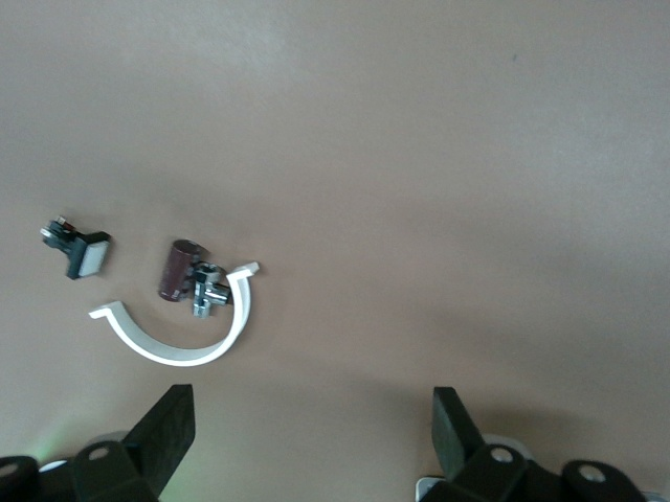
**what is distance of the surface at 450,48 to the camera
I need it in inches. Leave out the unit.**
13.6

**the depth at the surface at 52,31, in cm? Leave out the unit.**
37.4

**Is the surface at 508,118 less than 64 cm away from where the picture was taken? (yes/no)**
Yes

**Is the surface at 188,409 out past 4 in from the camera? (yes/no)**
Yes

